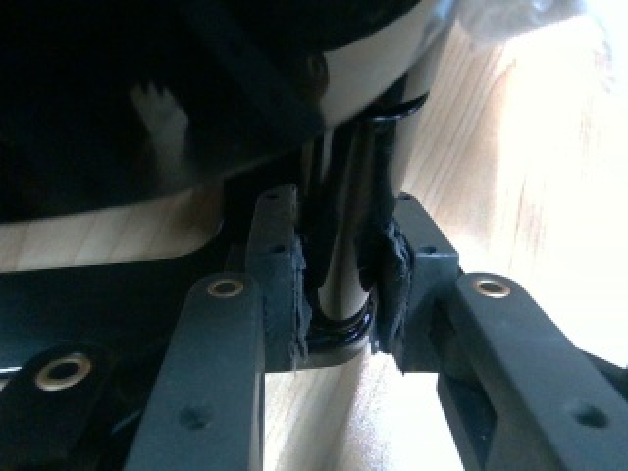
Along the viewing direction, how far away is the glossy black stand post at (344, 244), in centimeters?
7.5
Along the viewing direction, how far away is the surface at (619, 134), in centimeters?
16.4
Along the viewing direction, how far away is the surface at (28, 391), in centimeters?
5.1
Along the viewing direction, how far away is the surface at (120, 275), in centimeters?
10.8
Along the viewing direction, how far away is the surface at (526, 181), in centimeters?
14.9
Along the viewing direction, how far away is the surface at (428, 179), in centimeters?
14.7
